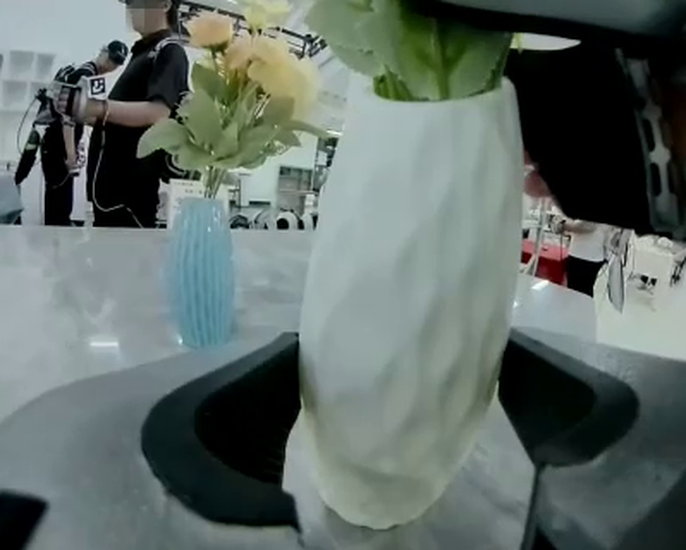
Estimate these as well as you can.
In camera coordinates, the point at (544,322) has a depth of 28 cm.
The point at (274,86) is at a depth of 19 cm.
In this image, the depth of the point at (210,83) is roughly 18 cm.
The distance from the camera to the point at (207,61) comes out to 17 cm.
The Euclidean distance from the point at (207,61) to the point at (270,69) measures 6 cm.
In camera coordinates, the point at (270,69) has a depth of 18 cm.
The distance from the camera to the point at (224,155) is 18 cm.
